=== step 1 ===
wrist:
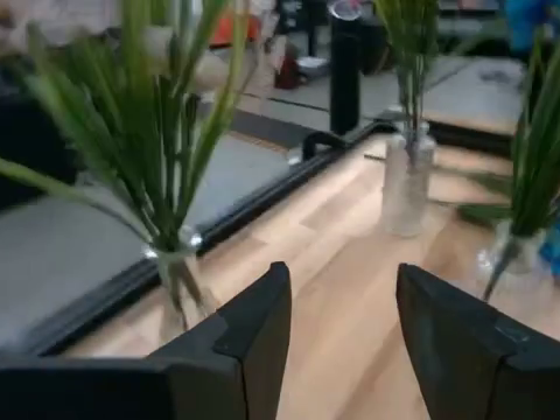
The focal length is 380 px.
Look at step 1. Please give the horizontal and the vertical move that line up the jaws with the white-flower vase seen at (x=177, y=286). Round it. left: 10cm, then down: 7cm
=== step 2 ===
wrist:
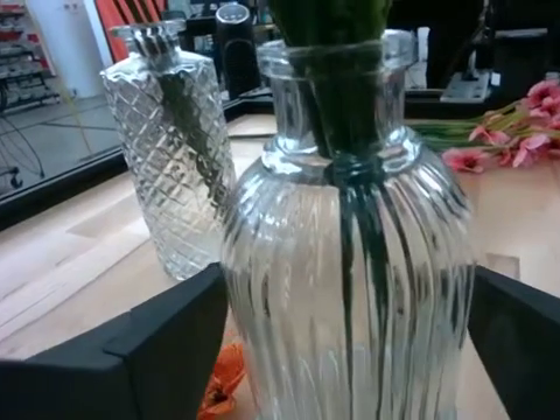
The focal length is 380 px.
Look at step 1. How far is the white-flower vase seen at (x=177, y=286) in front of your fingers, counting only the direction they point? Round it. approximately 11cm
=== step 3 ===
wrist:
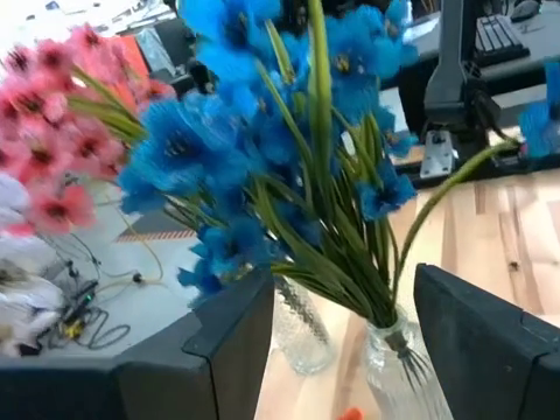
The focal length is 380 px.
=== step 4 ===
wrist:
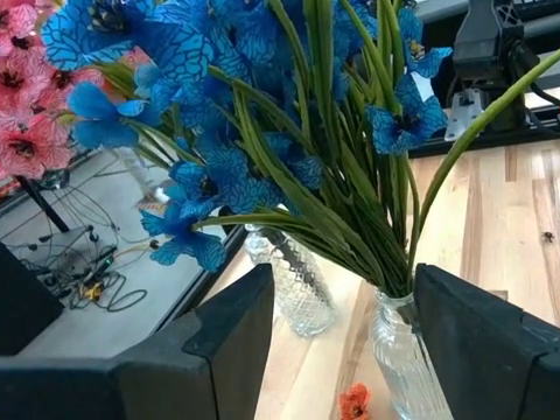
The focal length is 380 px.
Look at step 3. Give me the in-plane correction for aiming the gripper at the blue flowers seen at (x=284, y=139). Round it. left: 2cm, then up: 3cm
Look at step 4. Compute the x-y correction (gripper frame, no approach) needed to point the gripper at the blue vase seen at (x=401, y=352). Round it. right: 4cm, then down: 10cm
